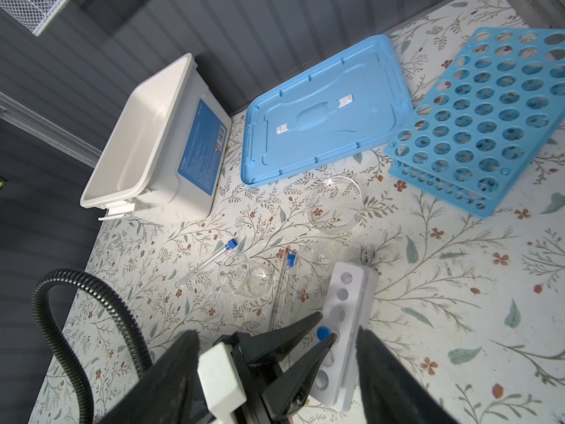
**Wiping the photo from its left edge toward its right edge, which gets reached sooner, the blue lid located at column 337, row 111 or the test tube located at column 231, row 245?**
The test tube

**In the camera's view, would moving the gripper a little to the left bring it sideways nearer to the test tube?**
Yes

